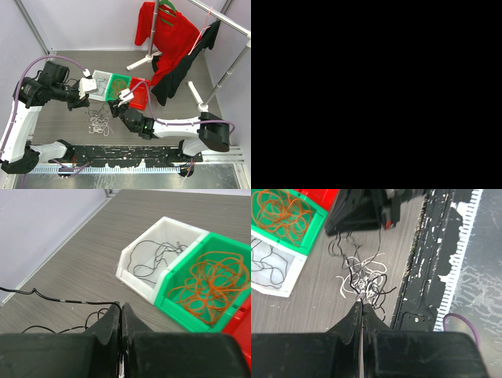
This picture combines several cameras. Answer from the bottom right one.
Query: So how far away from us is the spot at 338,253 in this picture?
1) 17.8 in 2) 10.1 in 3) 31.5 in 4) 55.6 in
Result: 1) 17.8 in
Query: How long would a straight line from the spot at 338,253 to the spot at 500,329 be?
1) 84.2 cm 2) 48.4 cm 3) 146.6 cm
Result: 2) 48.4 cm
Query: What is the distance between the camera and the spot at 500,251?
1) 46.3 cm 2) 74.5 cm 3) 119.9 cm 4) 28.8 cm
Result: 1) 46.3 cm
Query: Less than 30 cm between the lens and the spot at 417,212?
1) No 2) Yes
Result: 1) No
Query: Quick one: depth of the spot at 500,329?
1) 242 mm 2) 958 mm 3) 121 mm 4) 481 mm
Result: 4) 481 mm
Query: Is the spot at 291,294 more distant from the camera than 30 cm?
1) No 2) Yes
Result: 2) Yes
